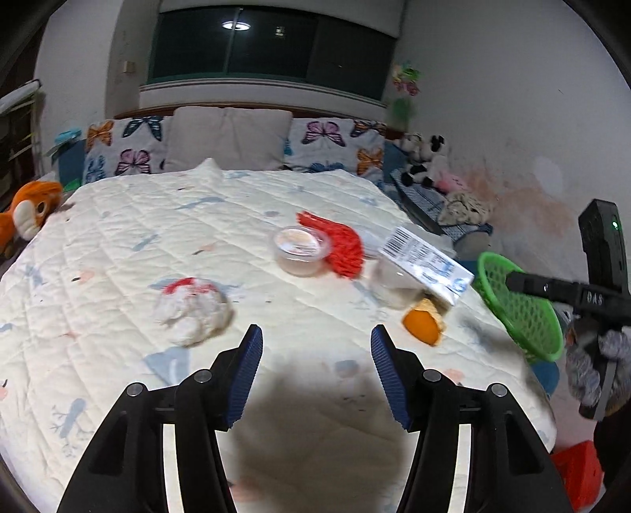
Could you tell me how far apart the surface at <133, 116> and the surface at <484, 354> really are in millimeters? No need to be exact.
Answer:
Approximately 1850 mm
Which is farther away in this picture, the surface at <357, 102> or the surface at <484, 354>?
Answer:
The surface at <357, 102>
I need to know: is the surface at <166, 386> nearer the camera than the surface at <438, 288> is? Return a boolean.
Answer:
True
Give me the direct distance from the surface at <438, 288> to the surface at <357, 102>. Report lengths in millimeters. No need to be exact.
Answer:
Approximately 2046 mm
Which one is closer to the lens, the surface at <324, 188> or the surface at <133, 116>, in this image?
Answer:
The surface at <324, 188>
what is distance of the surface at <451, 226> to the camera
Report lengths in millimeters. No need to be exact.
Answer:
Approximately 989 mm
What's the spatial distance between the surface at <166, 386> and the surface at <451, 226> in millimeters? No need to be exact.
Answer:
Approximately 1164 mm
